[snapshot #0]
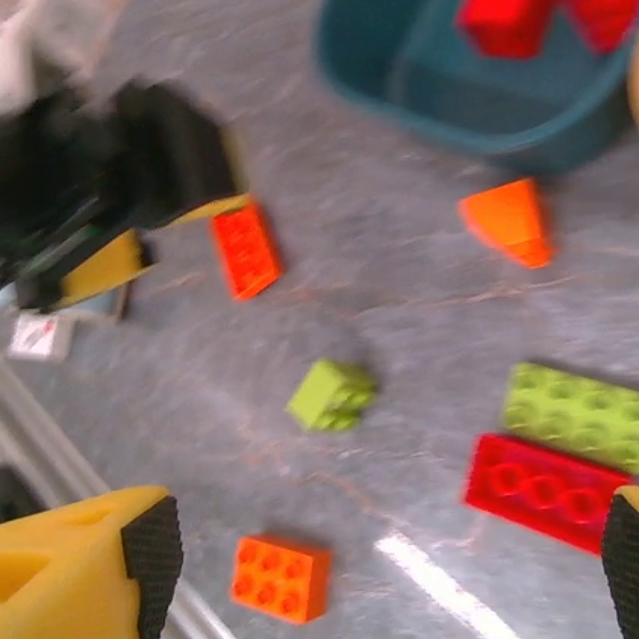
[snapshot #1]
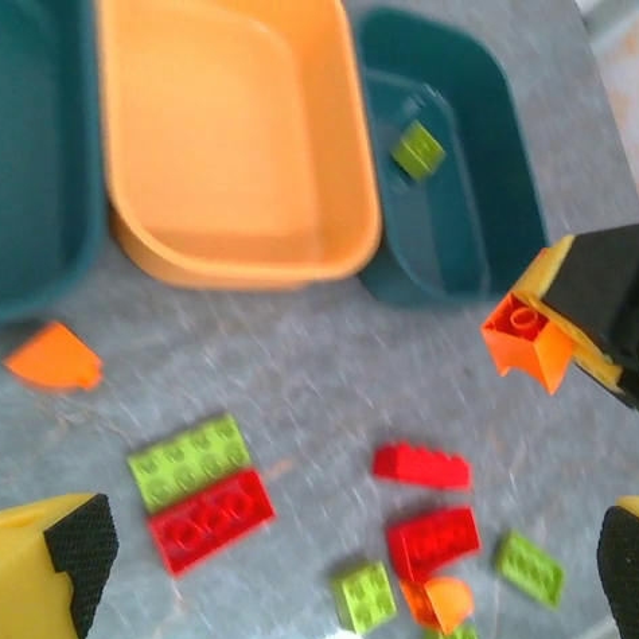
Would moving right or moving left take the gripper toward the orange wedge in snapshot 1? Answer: Left.
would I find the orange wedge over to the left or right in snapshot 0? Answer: Right.
